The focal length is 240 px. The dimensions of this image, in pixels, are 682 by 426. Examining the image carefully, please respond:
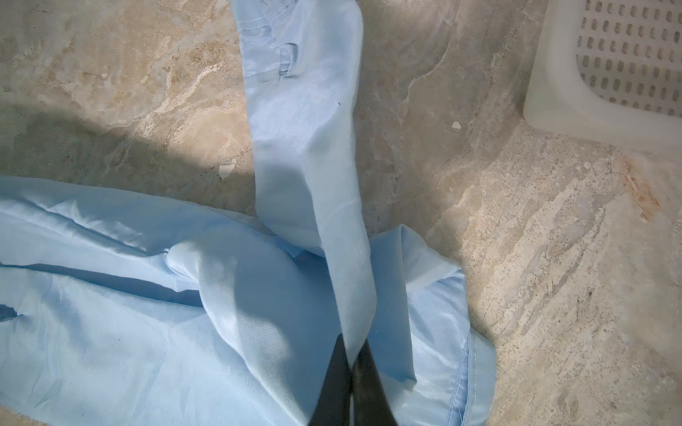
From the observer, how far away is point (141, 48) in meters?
0.278

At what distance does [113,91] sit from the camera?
11.08 inches

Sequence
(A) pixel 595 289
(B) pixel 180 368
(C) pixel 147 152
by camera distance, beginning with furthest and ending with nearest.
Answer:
(C) pixel 147 152, (B) pixel 180 368, (A) pixel 595 289

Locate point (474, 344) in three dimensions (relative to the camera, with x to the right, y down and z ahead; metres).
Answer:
(0.115, 0.117, 0.221)

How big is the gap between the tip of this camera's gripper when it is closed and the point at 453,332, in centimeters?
16.6

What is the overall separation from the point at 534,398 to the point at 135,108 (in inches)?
20.01

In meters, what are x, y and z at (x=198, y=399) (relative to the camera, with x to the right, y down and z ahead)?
(-0.152, 0.177, 0.238)

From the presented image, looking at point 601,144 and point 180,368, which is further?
point 180,368

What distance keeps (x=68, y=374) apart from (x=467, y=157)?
46.1 centimetres

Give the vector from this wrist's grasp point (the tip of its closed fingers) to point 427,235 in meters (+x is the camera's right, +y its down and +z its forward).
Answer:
(0.078, -0.027, 0.143)

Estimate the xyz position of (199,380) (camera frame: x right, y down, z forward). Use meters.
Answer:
(-0.150, 0.159, 0.237)

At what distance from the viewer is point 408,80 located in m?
0.242

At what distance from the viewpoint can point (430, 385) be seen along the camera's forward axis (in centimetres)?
22.3

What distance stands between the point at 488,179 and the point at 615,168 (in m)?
0.112

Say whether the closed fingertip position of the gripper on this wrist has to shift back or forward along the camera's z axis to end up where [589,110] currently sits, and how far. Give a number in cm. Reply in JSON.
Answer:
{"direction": "forward", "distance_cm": 3.4}

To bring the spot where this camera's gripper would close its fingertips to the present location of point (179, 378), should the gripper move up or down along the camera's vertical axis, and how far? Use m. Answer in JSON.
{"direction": "down", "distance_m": 0.109}

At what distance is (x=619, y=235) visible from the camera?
0.218 m

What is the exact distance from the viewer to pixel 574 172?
0.733ft

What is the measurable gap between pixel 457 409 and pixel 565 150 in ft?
0.815

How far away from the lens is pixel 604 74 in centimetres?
21.4

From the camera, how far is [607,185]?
0.220 meters

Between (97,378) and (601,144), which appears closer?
(601,144)

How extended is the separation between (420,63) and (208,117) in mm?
234

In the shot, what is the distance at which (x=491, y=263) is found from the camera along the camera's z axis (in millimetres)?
230

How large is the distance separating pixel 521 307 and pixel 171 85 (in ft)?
1.410

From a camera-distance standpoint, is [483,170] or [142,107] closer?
[483,170]

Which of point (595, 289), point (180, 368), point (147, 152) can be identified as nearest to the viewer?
point (595, 289)
